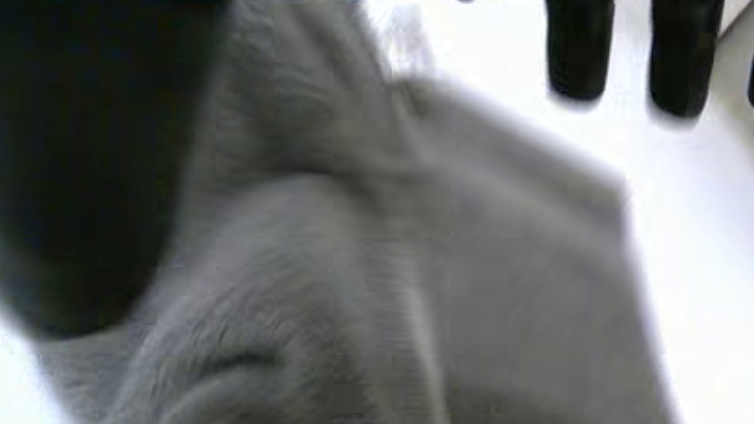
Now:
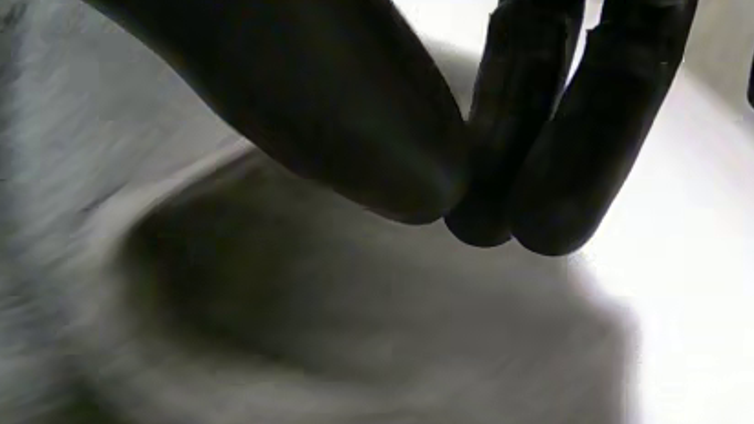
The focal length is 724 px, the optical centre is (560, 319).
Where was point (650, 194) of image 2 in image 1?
[744, 350]
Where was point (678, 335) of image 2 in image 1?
out of view
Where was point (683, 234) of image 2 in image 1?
out of view
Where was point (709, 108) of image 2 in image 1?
out of view
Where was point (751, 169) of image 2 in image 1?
out of view
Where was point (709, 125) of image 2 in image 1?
out of view
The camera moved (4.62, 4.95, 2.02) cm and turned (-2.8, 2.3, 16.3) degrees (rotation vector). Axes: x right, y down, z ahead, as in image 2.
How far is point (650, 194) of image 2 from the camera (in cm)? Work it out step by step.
In image 1: (744, 350)
Lens distortion: small
Without the rotation = (744, 350) rotated by (2.8, -2.3, -16.3) degrees = (710, 267)
Parallax in y = 267 - 194 = 73 px
Pixels from centre = 267 - 319 = -52 px
Depth = (focal length * move down - pixels from centre * move ahead) / parallax = (724 * 4.95 - (-52) * 2.02) / 73 = (3583.8 - (-105.04)) / 73 = 3688.84 / 73 = 50.5 cm
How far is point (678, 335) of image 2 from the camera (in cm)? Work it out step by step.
In image 1: out of view, so can't triangulate
Depth ~ 37.6 cm
